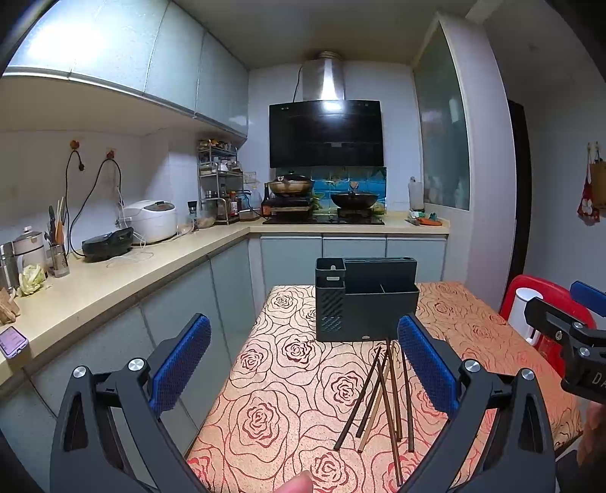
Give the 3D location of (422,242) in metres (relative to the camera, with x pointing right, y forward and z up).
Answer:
(0.689, 1.218, 0.053)

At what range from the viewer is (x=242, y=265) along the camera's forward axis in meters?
1.300

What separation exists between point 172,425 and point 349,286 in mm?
764

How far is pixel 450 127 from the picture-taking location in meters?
0.999

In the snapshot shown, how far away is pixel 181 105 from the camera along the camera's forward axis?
0.905m

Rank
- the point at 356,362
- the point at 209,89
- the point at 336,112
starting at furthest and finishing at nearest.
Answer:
the point at 336,112, the point at 209,89, the point at 356,362

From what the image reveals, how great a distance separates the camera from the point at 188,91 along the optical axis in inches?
36.04

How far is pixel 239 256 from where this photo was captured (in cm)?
127.3

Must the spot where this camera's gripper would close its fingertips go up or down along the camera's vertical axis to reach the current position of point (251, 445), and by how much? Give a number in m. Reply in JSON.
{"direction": "down", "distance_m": 0.222}

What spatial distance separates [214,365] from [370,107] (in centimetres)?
189.8

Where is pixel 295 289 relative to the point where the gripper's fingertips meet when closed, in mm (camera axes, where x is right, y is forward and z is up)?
(-20, 603, -84)

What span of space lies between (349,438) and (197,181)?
158.6cm

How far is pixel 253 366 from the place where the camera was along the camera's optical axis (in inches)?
15.52

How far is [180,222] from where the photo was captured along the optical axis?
125.0 cm

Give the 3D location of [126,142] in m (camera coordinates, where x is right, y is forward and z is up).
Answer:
(-1.053, 0.987, 0.657)

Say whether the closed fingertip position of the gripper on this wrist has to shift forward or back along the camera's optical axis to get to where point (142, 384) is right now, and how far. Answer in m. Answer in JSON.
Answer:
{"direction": "back", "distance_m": 0.072}

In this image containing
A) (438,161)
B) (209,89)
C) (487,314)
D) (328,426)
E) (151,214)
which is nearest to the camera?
(328,426)

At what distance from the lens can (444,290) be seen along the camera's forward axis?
64.9 cm

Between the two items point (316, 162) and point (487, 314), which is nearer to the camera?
point (487, 314)

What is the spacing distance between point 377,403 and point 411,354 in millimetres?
273

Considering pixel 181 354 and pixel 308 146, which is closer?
pixel 181 354

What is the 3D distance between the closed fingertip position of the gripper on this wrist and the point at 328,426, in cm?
24.9

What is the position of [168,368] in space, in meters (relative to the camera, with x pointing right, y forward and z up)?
(-0.051, 0.070, -0.044)

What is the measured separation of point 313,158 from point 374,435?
5.465ft

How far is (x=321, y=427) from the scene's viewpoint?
0.259 m

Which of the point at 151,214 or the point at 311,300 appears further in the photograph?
the point at 151,214

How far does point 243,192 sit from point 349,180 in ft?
2.758
